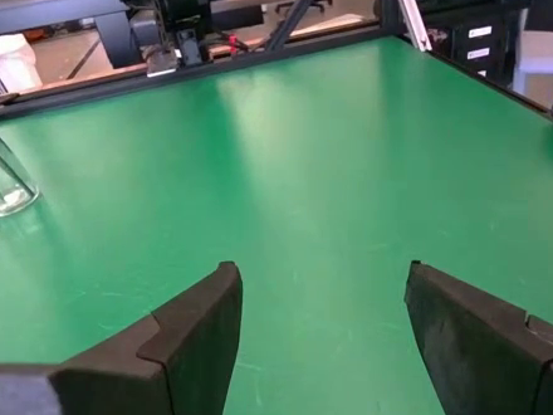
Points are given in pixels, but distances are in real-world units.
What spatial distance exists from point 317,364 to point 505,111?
346mm

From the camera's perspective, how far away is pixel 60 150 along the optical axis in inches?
20.95

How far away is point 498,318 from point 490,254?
231 millimetres

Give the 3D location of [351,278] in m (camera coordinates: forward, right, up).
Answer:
(0.280, 0.052, -0.049)

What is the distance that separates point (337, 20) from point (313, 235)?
60.4 centimetres

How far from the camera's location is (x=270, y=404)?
0.725 ft

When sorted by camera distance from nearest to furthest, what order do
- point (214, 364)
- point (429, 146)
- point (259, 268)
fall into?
point (214, 364) < point (259, 268) < point (429, 146)

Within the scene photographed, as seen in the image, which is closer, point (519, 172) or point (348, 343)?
point (348, 343)

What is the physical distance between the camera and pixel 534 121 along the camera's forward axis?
399 millimetres

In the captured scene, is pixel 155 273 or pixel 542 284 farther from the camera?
pixel 155 273

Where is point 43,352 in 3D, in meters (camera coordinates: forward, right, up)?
(0.277, -0.157, -0.098)

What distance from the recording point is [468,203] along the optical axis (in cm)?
31.8

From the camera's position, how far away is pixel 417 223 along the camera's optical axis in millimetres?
310

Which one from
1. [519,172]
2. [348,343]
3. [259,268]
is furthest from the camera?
[519,172]

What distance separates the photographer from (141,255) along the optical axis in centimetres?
33.8

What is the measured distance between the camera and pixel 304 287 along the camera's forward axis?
28.2 cm

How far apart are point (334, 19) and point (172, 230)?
0.615 metres

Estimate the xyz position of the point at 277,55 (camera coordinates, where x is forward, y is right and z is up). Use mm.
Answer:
(698, 2, 260)

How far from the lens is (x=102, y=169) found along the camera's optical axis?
1.541 feet

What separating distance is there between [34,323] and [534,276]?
34.7 centimetres

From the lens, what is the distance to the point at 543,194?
0.311 metres

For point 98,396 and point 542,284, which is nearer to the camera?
point 98,396

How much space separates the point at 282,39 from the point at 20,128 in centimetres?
43.7
